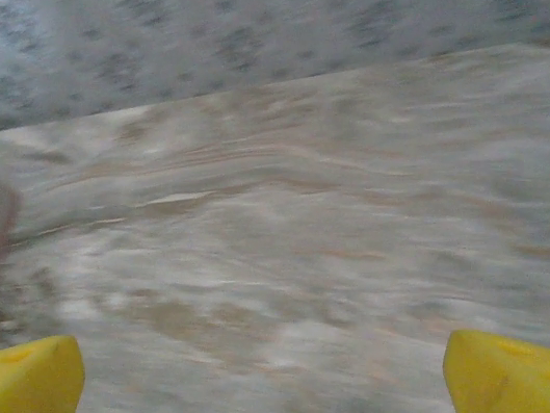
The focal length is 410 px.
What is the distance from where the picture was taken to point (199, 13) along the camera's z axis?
0.319m

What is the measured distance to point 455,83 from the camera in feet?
1.117

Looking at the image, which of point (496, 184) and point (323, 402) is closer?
point (323, 402)

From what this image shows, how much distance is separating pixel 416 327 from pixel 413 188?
10.1 centimetres

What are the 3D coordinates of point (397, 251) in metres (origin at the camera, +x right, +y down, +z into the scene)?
(0.086, 0.031, 0.288)

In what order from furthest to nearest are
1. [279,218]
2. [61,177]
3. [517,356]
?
[61,177] > [279,218] > [517,356]

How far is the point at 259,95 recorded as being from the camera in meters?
0.373

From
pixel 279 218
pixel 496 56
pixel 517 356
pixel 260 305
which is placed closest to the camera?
pixel 517 356

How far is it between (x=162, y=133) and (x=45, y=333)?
7.61 inches

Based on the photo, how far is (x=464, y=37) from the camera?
354 millimetres

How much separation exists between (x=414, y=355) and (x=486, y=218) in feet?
0.353

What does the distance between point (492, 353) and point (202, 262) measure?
25.1 centimetres

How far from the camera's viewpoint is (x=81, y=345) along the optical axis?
0.298m

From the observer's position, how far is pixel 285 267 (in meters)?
0.297

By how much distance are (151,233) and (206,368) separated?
117 mm

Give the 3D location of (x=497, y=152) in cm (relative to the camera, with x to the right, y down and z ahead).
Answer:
(16.6, -4.0, 30.8)

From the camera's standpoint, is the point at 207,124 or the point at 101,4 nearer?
the point at 101,4

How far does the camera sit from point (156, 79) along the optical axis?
1.241ft

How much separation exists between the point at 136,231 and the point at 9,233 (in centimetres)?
12.6

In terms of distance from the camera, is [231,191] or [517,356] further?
[231,191]

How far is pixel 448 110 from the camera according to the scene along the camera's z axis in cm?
33.0

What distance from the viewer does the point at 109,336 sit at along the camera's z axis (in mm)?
297

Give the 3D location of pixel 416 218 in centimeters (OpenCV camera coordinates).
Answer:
(10.1, 0.9, 29.6)
